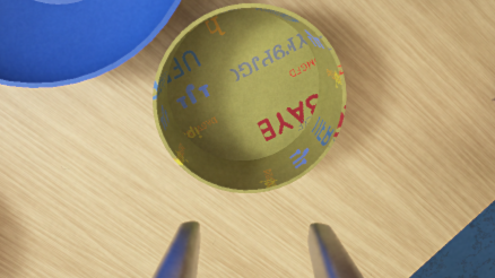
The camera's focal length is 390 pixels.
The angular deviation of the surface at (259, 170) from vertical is 1 deg.
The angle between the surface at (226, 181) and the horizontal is 89 deg.
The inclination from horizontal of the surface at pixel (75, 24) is 36 deg.
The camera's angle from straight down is 18 deg.
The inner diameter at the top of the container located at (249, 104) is 7.5 centimeters.
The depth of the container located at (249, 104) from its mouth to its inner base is 3.4 centimeters.
